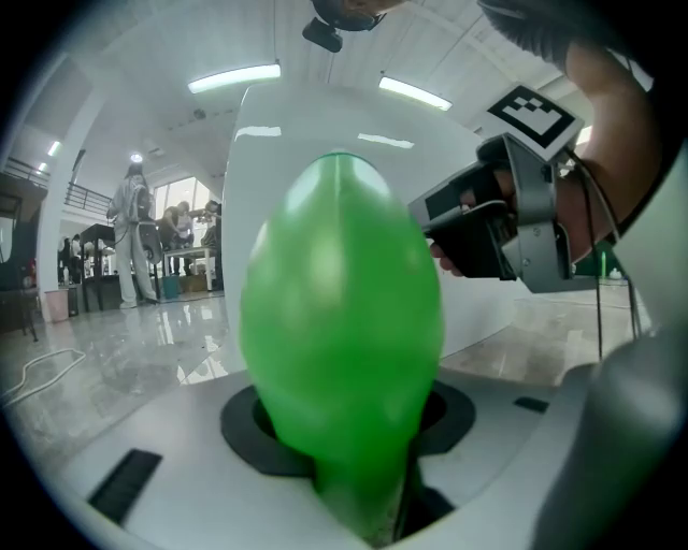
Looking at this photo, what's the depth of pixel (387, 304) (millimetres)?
It's 60 millimetres away.
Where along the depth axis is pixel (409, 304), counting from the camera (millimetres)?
61 millimetres from the camera.
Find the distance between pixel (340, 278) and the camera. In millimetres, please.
61 millimetres from the camera.
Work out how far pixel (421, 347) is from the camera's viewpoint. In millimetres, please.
It's about 61 millimetres away.
